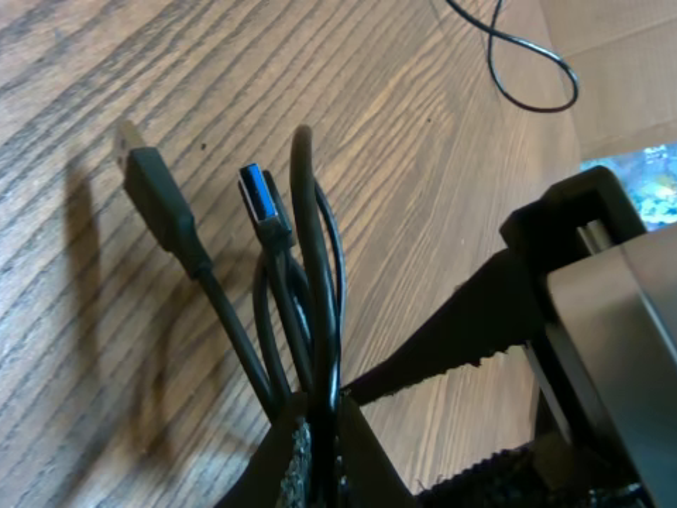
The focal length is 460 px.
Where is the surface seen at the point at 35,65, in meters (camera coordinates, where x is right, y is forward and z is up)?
(-0.090, 0.133, 0.056)

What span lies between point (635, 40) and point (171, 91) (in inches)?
34.50

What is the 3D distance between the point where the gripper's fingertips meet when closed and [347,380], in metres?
0.141

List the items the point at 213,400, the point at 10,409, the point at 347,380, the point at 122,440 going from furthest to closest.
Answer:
the point at 347,380 > the point at 213,400 > the point at 122,440 > the point at 10,409

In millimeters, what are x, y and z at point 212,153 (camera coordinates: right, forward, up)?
(-50, 181, 40)

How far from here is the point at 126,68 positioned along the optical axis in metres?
0.156

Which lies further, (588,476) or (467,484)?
(467,484)

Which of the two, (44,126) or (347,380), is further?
(347,380)

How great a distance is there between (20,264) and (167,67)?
9.0 cm

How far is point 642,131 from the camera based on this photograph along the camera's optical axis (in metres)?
0.862

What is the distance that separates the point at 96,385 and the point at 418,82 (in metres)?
0.300

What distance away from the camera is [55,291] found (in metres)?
0.129

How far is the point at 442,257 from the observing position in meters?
0.341

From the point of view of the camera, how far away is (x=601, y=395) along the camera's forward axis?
0.101 meters

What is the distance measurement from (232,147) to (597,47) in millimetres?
843

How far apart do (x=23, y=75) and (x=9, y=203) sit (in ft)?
0.127

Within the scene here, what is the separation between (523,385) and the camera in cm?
45.2

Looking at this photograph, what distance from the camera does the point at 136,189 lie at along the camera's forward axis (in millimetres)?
140

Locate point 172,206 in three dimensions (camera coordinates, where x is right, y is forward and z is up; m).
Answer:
(-0.050, 0.136, 0.014)

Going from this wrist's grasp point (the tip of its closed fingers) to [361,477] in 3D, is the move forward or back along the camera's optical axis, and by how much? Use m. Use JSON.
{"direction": "back", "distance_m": 0.034}

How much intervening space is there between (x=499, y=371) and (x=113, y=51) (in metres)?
0.374

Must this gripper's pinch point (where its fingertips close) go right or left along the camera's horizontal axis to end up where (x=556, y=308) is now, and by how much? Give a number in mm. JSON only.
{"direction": "right", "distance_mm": 53}

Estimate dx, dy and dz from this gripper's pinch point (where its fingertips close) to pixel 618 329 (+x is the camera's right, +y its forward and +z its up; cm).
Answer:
(6.3, 0.4, 1.8)

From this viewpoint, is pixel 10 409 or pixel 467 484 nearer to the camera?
pixel 10 409

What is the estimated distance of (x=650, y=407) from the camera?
9.7 centimetres

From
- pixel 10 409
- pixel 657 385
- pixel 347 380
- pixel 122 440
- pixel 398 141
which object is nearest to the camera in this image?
pixel 657 385

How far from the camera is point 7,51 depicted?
0.127 meters
